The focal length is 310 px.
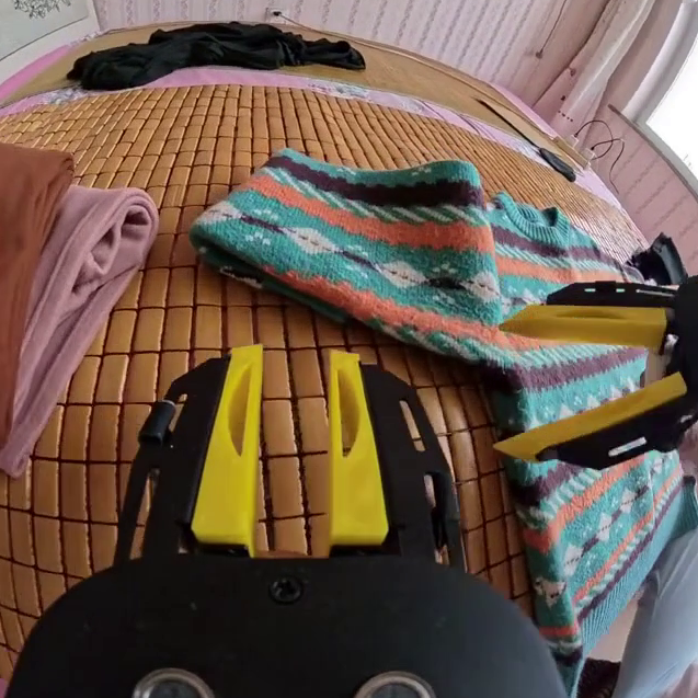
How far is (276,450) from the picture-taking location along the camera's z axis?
229 millimetres

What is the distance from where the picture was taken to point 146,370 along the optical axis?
222mm

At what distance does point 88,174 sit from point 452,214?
493mm

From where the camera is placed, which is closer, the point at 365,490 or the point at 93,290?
the point at 365,490

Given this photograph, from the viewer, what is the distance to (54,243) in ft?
0.599

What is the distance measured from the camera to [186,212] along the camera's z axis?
12.18 inches

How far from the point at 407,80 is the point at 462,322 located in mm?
1117

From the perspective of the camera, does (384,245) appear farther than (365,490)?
Yes

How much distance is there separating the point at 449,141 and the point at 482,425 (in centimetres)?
68.2

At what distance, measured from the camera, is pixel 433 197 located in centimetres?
32.6

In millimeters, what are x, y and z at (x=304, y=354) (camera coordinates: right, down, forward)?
(-40, 5, 274)

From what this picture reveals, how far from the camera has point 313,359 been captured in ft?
0.901

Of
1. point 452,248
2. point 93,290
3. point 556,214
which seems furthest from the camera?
point 556,214

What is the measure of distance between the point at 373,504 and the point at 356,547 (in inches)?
0.44

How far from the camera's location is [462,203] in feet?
1.034

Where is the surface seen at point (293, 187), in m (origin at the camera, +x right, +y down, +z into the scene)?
(-0.058, -0.181, 0.315)

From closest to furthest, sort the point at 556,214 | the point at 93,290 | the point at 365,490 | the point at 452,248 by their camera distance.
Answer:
the point at 365,490 < the point at 93,290 < the point at 452,248 < the point at 556,214

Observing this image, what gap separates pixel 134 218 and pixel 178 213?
0.072 m

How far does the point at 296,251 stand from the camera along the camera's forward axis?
10.95 inches

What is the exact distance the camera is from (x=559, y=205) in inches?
27.96

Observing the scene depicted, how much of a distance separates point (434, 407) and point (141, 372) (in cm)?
26.8

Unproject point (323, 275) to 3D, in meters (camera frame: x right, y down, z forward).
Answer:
(-0.022, -0.067, 0.279)

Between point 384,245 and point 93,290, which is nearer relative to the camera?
point 93,290
